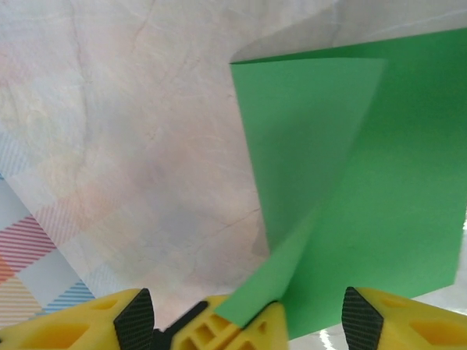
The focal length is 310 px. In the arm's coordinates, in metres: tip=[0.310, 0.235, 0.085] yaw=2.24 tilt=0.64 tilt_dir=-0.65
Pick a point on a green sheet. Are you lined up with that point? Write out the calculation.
Green sheet: at (361, 132)
Where the gripper would land, going straight down: (339, 189)
Offset right in the image ≈ 0.004 m
Offset up in the image ≈ 0.030 m
Image right, in the arm's axes = (cos(yaw), sin(yaw)) = (cos(2.24), sin(2.24)) = (-0.620, 0.784)
Image up, in the arm's axes = (-sin(yaw), cos(yaw)) = (-0.784, -0.620)
Move = offset right * image right + offset up * image up = 0.004 * (-0.620, 0.784) + 0.030 * (-0.784, -0.620) = (-0.026, -0.015) m
New position = tip + move = (0.310, 0.235) + (-0.026, -0.015) = (0.284, 0.220) m
Distance to move = sqrt((-0.026)^2 + (-0.015)^2) = 0.030 m
Lined up (within 0.02 m)? 0.030 >= 0.02, so no
